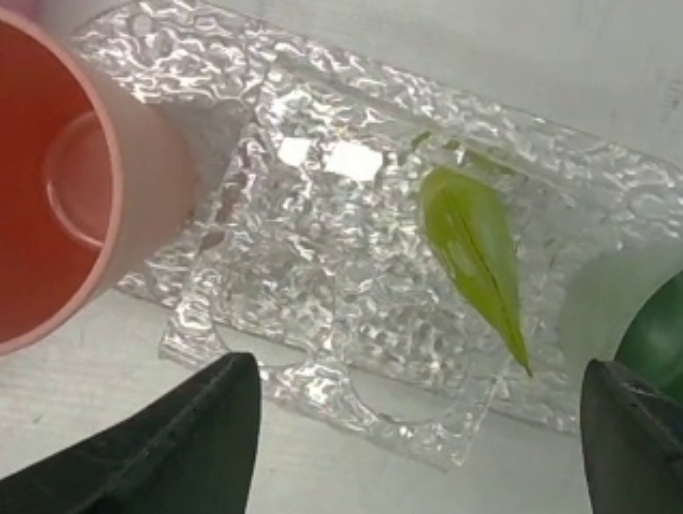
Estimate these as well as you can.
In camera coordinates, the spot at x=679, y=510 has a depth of 9 centimetres.
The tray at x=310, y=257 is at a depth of 34 centimetres.
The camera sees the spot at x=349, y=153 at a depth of 33 centimetres.
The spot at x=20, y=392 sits 35 centimetres from the camera.
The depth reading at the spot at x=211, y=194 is 34 centimetres.
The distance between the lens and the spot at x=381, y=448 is 34 centimetres.
